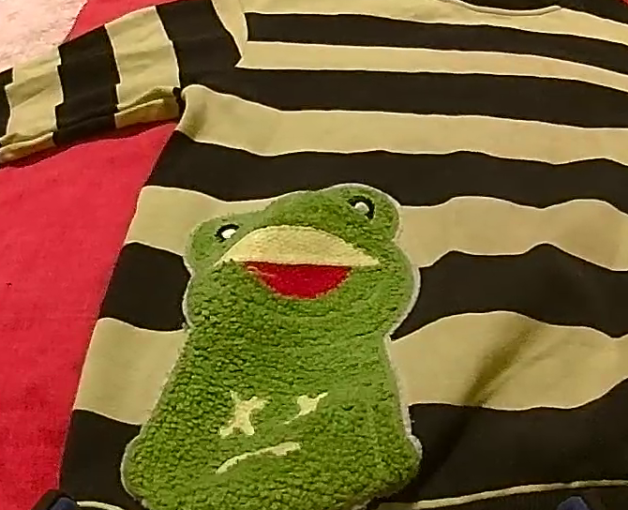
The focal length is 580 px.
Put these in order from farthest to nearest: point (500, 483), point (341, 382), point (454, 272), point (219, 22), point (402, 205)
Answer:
point (219, 22)
point (402, 205)
point (454, 272)
point (341, 382)
point (500, 483)

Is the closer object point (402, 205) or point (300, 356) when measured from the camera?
point (300, 356)

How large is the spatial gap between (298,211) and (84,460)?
145mm

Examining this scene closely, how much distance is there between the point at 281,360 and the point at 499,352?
0.293 ft

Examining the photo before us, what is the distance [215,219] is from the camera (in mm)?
285

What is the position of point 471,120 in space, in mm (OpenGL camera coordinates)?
(95, 84, -338)

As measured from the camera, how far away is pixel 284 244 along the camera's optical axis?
10.20 inches

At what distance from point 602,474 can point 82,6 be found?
0.549m

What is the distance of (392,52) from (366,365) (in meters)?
0.247

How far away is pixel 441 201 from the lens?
294 mm

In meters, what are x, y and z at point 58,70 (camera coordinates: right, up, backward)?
(-0.192, 0.146, -0.397)

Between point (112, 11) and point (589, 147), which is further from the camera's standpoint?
point (112, 11)

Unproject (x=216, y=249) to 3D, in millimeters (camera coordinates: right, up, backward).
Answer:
(-45, 3, -263)

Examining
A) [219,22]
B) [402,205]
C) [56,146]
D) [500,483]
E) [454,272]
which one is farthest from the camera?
[219,22]

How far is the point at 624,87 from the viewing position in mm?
365

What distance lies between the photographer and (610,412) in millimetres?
199

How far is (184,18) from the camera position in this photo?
42.9 centimetres

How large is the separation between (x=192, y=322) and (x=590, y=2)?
43.7cm

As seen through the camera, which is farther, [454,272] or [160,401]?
[454,272]

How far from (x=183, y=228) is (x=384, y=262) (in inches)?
3.91

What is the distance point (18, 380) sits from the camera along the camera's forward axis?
0.229 meters

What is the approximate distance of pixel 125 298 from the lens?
0.247 m

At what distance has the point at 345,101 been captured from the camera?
350 mm
